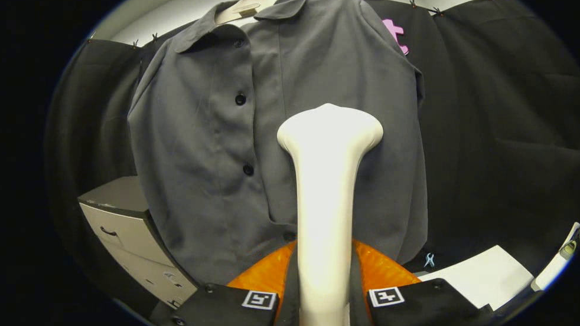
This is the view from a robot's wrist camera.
Distance of the shirt at 270,114 from the lens? Answer: Its depth is about 23.2 cm.
The buttons at 240,99 vs the steamer at 327,210: is the first one nearer the camera? Answer: No
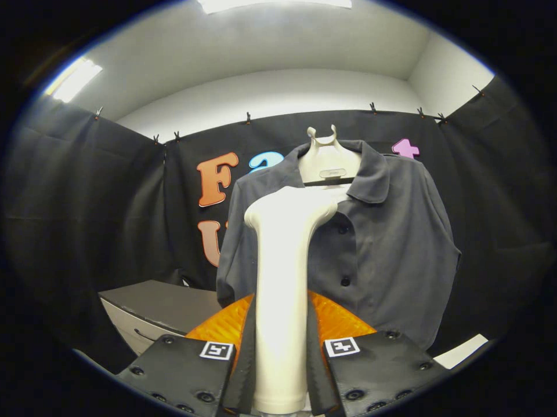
Distance of the cabinet at 153,307 from the lens? Answer: Its depth is about 38.3 cm.
Point 405,165 vs the steamer at 284,278: is the first one nearer the camera? Answer: No
